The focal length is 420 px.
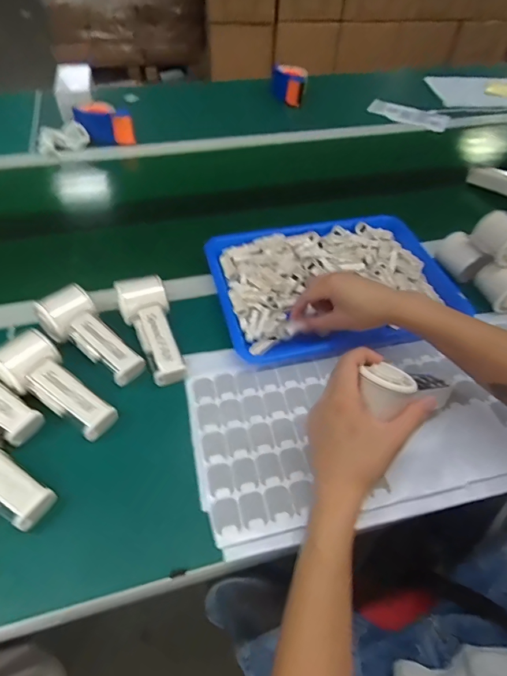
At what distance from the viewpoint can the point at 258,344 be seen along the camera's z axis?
55.0 centimetres

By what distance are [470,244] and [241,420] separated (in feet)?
1.46

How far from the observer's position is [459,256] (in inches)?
25.57

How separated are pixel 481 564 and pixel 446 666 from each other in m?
0.14

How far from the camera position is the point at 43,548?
0.40 m

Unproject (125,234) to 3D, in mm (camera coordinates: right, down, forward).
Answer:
(-214, -173, 701)

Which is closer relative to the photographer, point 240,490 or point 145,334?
point 240,490

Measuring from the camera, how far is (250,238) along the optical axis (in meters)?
0.68

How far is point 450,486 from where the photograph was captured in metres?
0.44

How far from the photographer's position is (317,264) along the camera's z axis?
0.61 m

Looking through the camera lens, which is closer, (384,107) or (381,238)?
(381,238)

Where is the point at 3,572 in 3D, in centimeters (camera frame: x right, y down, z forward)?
(-22.3, 20.9, 37.4)

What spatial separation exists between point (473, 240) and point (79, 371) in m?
0.58

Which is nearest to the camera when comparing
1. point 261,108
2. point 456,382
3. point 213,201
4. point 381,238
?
point 456,382

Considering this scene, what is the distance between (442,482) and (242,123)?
3.953ft

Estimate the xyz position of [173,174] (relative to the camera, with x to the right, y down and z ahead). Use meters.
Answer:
(-0.172, -0.350, 0.901)

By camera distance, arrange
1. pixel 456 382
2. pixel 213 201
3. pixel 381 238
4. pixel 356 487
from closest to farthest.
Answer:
pixel 356 487, pixel 456 382, pixel 381 238, pixel 213 201

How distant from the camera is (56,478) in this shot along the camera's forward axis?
43.2 cm

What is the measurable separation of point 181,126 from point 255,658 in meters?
1.33

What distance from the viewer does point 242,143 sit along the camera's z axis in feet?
3.16

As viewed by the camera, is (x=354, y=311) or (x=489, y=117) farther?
(x=489, y=117)

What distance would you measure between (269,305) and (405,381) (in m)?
0.23

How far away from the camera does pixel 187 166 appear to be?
90.3 cm
